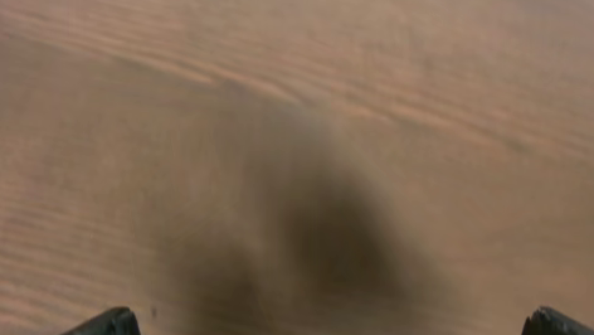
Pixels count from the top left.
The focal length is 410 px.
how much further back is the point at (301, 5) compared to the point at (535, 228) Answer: 0.101 m
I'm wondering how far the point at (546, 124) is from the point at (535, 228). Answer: 0.100 m
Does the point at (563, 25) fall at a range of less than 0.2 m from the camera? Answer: nope
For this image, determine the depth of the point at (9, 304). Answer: 0.218 m
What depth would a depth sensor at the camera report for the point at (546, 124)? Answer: 0.313 m
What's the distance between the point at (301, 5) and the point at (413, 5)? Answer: 0.105 m
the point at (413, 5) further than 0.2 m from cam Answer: yep
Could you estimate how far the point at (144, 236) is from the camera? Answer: 0.242 m
